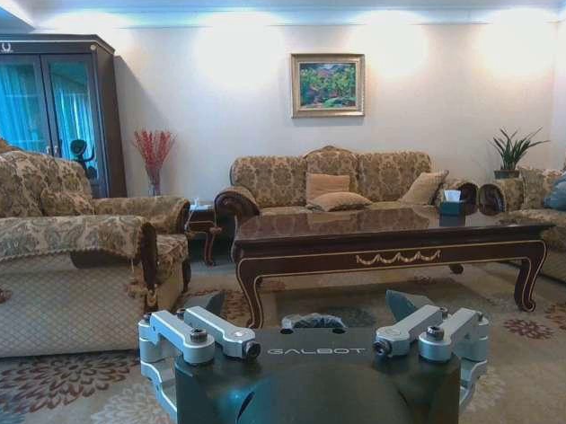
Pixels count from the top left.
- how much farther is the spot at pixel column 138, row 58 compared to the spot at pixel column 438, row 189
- Depth difference is 0.51 m.
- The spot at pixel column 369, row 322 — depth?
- It's about 1.92 m away.
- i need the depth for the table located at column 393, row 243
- The table located at column 393, row 243 sits about 1.84 m away.
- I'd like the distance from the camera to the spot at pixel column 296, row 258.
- Maybe 1.81 m.
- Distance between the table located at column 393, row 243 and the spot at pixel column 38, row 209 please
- I get 1.81 m.
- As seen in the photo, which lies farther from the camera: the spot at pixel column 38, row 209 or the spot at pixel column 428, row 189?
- The spot at pixel column 428, row 189, by depth.
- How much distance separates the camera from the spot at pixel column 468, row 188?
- 3.05 m, roughly.
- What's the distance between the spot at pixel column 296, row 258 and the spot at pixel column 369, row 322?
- I get 0.56 m.
